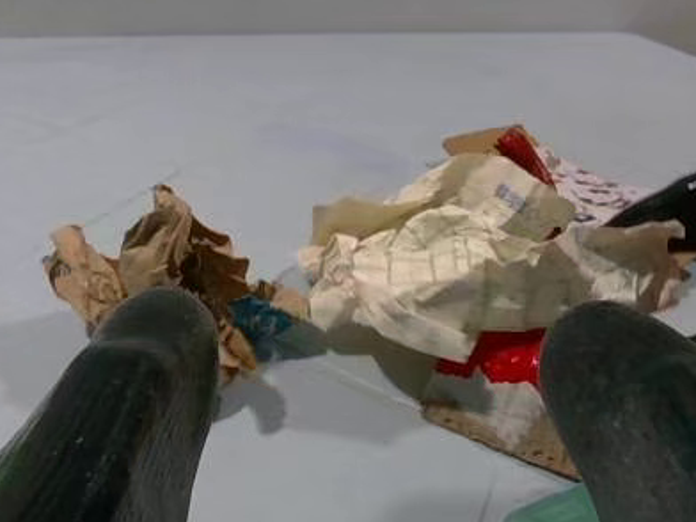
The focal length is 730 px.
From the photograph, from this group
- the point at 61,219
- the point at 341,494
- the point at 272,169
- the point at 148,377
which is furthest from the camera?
the point at 272,169

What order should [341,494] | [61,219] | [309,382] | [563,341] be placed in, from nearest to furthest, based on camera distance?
[563,341], [341,494], [309,382], [61,219]

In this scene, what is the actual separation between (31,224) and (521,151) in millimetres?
233

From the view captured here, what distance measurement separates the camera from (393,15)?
86.0 centimetres

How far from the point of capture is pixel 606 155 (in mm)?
501

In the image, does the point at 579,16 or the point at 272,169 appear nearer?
the point at 272,169

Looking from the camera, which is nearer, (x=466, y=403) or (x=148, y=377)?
(x=148, y=377)

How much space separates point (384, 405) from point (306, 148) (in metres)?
0.249

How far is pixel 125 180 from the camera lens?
1.316 feet

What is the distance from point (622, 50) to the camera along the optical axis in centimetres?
83.4

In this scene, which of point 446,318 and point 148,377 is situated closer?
point 148,377

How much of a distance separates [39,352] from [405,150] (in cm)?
28.0

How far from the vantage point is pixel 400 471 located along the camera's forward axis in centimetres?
22.1

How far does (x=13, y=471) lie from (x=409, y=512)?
0.529 feet

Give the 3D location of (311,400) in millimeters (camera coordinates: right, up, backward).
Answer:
(-12, -47, -245)

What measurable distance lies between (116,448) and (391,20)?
2.806 feet

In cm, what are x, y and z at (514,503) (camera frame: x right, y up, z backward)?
(4.9, -7.1, -21.2)

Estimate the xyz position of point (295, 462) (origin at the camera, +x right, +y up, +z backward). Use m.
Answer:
(-0.016, -0.062, -0.220)

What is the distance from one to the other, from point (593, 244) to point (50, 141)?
1.143 ft

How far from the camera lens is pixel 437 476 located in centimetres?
21.9

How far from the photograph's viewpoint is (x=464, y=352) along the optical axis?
22.1 centimetres

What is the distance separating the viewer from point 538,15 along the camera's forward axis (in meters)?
0.878

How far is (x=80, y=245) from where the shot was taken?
0.245 meters
